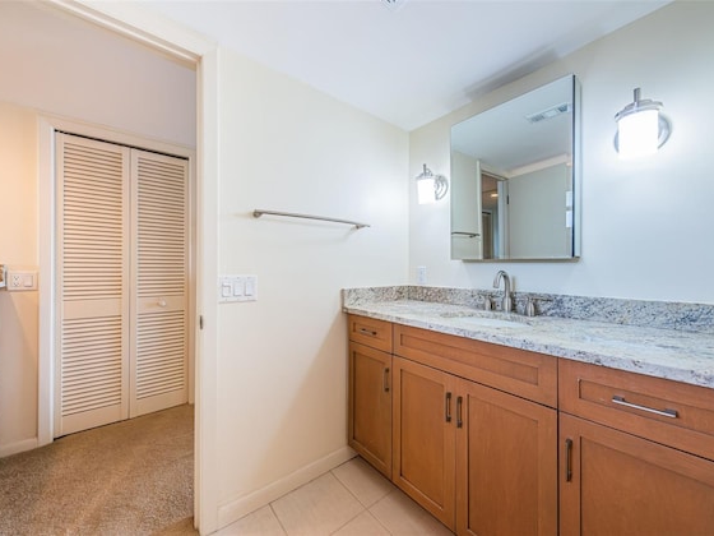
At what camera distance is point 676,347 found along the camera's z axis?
864 millimetres

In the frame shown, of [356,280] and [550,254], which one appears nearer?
[550,254]

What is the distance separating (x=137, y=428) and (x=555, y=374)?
270cm

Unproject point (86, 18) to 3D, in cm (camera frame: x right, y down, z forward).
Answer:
(-99, -92, 116)

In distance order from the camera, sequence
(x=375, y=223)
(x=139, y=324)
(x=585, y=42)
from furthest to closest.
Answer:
(x=139, y=324) → (x=375, y=223) → (x=585, y=42)

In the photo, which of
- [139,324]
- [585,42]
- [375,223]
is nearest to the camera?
[585,42]

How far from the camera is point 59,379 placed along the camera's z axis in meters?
2.14

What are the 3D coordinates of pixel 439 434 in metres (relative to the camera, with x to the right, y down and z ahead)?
(0.37, 0.73, 1.30)

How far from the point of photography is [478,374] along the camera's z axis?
1147 mm

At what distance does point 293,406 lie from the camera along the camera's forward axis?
1659mm

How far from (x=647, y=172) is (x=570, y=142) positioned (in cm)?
34

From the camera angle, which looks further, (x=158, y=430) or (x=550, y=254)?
(x=158, y=430)

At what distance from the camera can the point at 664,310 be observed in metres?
1.13

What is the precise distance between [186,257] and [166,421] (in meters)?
1.29

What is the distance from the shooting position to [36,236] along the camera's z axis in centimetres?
206

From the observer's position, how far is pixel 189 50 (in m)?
1.34

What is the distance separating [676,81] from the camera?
3.65ft

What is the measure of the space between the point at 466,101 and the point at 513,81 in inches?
11.2

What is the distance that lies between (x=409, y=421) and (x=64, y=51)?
2429 millimetres

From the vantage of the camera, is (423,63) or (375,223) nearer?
(423,63)

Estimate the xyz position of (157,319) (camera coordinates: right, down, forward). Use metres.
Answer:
(-1.60, 0.42, 2.50)

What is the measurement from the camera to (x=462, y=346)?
1.21 metres

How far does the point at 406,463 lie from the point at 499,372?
0.75 meters
